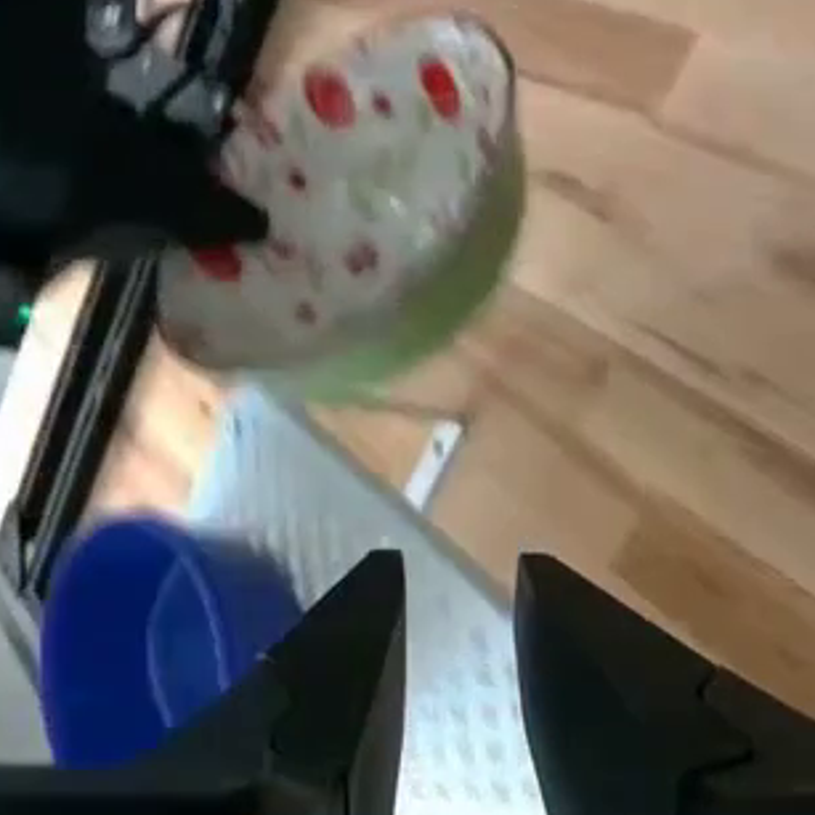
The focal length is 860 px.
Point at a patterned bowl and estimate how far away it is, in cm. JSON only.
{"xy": [375, 147], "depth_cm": 27.3}
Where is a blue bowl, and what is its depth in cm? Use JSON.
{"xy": [168, 611], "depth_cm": 35.4}
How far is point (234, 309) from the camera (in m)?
0.263
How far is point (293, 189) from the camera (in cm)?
28.1
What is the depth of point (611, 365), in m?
0.393
